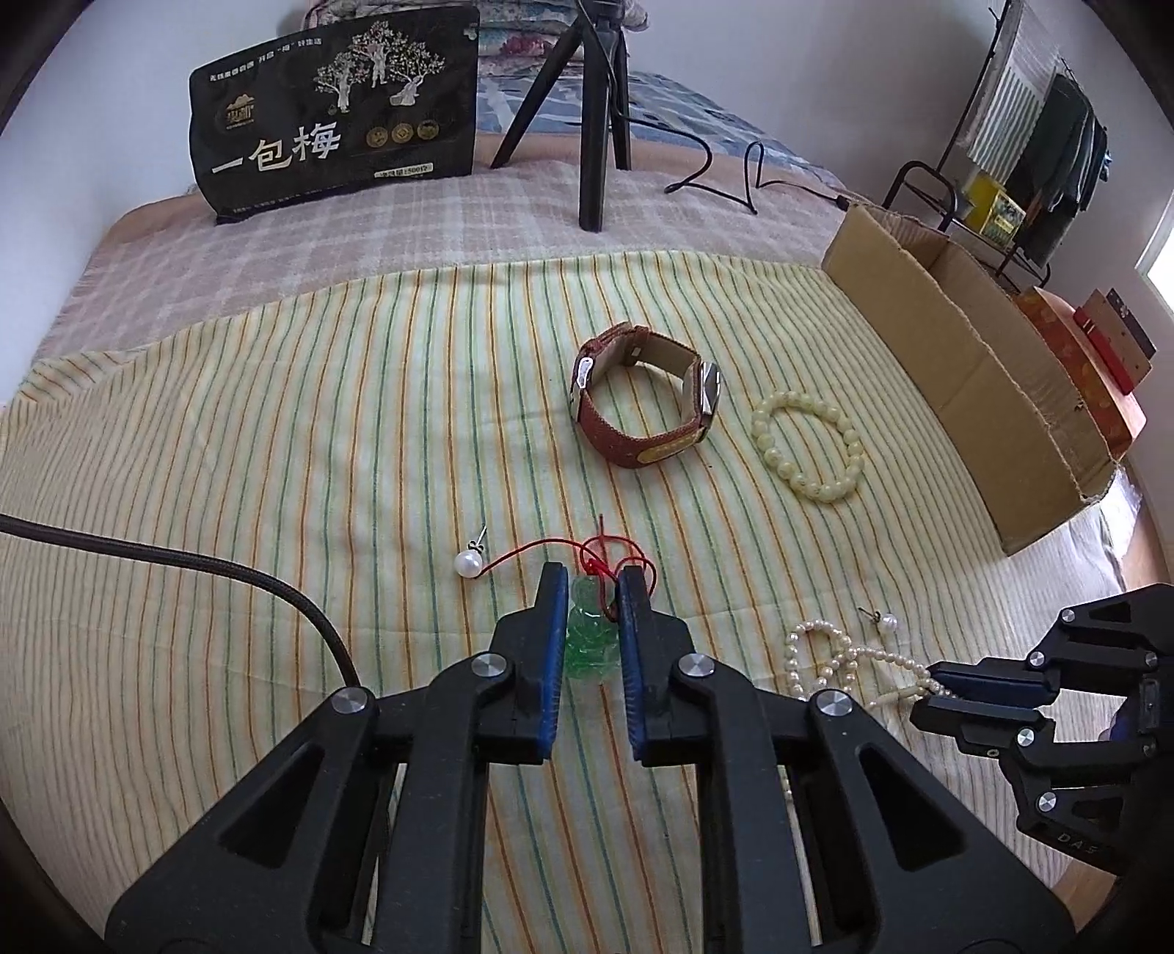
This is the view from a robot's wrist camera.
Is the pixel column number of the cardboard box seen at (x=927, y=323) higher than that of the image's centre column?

yes

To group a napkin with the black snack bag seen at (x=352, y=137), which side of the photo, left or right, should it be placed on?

left

